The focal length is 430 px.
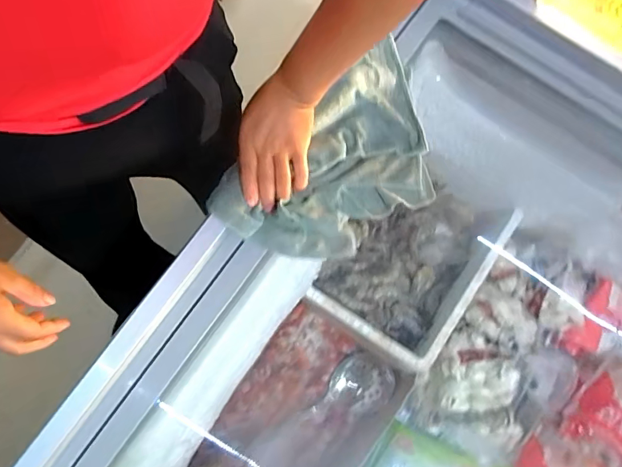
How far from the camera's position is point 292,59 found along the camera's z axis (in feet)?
1.574

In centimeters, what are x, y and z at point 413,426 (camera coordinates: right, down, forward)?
(20.0, 37.8, 82.5)

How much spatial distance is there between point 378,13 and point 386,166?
0.182 m

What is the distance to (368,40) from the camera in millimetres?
441

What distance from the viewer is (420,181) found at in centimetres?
55.4

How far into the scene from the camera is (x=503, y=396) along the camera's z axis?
0.740 m

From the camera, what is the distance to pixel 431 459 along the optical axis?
0.755m

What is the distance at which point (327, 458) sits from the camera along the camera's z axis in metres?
0.789

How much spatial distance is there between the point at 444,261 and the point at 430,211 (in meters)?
0.108

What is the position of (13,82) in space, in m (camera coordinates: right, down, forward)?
(-0.176, -0.089, 0.254)

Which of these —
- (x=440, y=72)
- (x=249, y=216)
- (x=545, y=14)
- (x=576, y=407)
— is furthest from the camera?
(x=576, y=407)

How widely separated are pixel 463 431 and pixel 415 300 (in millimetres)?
244

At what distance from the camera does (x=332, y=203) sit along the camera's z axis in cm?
53.5

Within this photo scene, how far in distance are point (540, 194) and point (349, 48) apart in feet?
1.677

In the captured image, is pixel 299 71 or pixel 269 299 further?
pixel 269 299

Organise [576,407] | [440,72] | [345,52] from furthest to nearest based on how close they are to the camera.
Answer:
[576,407], [440,72], [345,52]

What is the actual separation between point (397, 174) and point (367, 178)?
40 millimetres

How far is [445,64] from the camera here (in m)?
0.678

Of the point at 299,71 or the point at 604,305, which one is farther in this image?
the point at 604,305

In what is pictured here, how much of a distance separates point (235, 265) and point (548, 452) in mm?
670

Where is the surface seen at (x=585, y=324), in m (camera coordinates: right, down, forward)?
(0.549, 0.183, 0.858)

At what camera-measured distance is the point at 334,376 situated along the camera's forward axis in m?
0.817

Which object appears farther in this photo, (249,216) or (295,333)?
(295,333)
